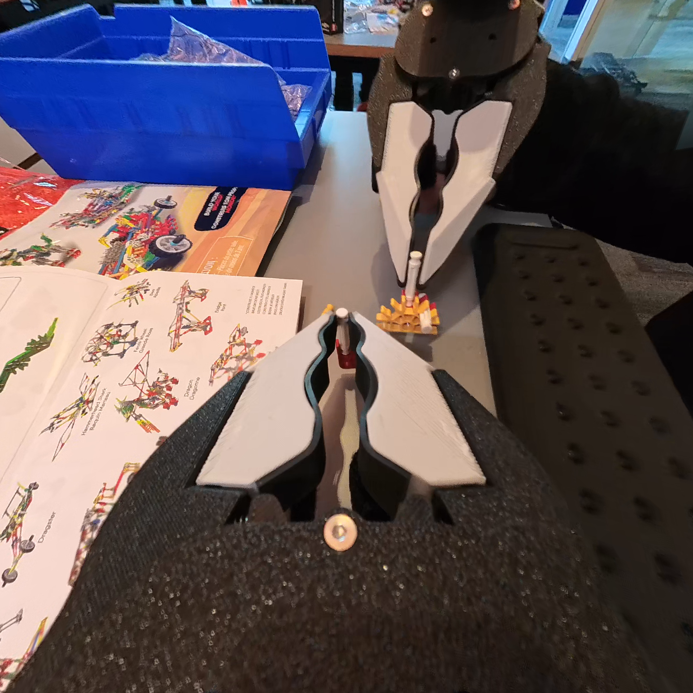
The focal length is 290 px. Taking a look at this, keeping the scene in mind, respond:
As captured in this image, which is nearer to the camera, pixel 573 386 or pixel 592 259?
pixel 573 386

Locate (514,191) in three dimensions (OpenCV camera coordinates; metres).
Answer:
(0.159, -0.147, 0.276)

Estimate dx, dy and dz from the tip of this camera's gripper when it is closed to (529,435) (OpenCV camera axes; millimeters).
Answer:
(99, 64, 7)

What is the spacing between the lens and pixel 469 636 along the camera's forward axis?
0.040 m

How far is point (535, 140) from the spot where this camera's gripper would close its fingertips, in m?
0.237

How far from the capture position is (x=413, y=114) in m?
0.165

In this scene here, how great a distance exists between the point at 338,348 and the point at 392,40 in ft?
5.094

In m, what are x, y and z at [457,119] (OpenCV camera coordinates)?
(0.060, -0.124, 0.158)

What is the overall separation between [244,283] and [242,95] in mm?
161

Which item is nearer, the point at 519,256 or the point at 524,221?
the point at 519,256

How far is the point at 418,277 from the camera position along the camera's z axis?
0.550 feet

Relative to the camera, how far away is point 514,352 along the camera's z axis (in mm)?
186

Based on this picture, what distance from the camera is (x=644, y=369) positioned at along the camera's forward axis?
17.5 cm

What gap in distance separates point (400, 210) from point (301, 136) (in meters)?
0.182

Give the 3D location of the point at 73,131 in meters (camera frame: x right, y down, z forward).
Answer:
(-0.264, -0.208, 0.281)

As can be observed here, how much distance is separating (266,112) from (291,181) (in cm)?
6.5

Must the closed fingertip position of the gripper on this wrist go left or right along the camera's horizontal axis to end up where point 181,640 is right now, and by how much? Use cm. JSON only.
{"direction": "left", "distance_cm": 2.3}

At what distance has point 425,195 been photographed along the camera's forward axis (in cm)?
21.9

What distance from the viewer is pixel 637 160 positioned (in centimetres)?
23.9

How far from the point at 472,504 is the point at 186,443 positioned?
6.7cm

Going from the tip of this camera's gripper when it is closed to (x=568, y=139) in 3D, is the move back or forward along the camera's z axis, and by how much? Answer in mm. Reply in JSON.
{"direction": "forward", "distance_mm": 85}

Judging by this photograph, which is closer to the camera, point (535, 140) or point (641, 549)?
point (641, 549)

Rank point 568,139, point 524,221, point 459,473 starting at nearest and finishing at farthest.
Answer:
point 459,473 → point 568,139 → point 524,221

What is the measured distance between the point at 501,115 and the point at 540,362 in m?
0.139

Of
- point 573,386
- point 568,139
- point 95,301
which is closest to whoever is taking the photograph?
point 573,386

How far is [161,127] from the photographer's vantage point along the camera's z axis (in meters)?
0.269

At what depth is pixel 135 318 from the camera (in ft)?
0.648
